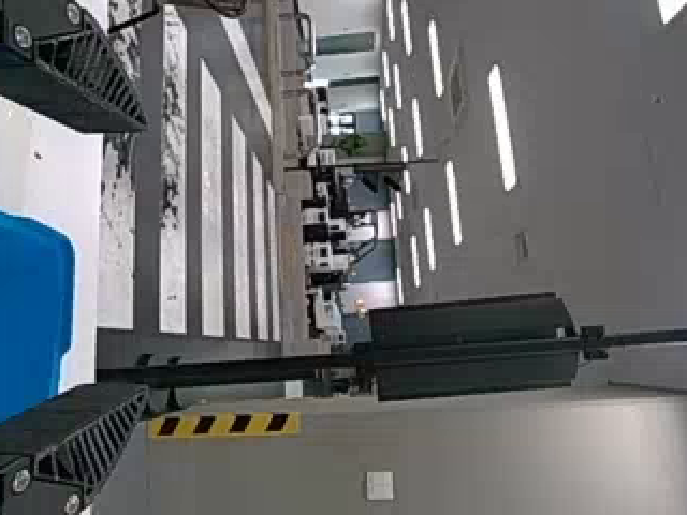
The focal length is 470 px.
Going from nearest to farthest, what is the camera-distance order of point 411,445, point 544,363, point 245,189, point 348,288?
point 544,363 < point 411,445 < point 245,189 < point 348,288

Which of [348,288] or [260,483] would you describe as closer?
[260,483]

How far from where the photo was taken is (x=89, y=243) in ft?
2.071

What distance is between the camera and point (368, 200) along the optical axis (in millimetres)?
6878

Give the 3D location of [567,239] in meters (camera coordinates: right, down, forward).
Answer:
(1.612, -0.132, 3.460)

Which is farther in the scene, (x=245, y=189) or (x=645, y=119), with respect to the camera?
(x=245, y=189)

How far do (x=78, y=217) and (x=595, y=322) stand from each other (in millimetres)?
3295

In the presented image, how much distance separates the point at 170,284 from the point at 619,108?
9.299 ft

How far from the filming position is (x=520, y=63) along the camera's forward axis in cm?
403.0

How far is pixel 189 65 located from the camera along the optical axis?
3.471 metres

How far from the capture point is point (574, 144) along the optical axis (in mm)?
3294

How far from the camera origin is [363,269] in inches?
269.27

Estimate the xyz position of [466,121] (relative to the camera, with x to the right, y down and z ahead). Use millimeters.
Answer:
(1448, -1612, 5592)

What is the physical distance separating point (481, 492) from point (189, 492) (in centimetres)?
140.7

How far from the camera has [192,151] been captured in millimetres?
3359

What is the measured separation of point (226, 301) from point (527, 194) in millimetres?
2736

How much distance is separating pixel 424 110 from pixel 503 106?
7.268 ft

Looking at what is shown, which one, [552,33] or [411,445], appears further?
[552,33]

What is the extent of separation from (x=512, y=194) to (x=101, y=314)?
365.2cm

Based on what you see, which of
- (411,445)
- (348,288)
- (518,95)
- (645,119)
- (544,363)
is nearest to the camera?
(544,363)

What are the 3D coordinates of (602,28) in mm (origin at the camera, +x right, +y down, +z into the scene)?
(1552, -1378, 2883)

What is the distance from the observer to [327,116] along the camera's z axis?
6766 mm

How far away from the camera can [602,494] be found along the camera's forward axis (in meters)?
2.160
